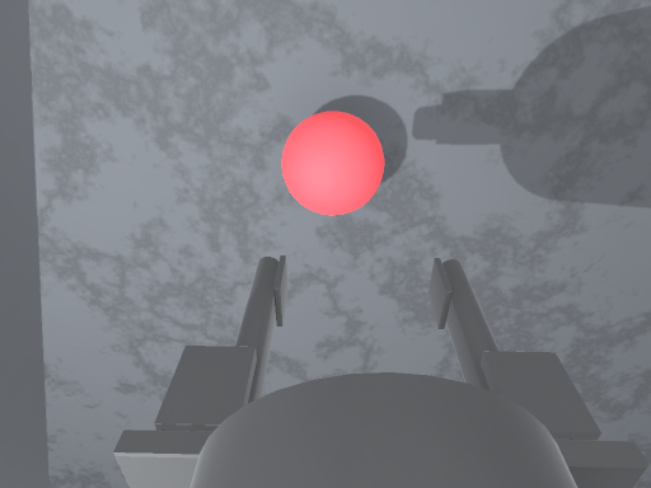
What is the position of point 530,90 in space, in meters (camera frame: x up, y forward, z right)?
(0.102, 0.281, 0.137)

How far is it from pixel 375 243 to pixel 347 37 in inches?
6.08

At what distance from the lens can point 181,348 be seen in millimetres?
412

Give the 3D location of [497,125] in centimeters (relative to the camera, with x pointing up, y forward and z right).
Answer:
(8.3, 29.3, 12.0)

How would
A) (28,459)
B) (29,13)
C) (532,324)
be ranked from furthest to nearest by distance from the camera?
1. (28,459)
2. (532,324)
3. (29,13)

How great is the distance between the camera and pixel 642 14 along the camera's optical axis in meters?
0.256

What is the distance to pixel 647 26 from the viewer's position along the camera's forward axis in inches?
10.22

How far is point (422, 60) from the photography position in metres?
0.272

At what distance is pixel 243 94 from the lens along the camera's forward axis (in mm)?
286

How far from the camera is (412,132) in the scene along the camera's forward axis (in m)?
0.297

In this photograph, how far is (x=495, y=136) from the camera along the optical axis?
11.70 inches

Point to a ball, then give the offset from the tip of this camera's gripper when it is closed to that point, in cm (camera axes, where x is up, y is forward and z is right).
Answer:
(332, 163), offset (5.8, 8.5, -0.8)

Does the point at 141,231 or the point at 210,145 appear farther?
the point at 141,231

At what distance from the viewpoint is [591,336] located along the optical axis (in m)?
0.393

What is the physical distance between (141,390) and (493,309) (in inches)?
14.38

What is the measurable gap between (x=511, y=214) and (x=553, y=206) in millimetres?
31

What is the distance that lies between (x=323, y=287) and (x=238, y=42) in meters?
0.203

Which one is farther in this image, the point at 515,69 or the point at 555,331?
the point at 555,331
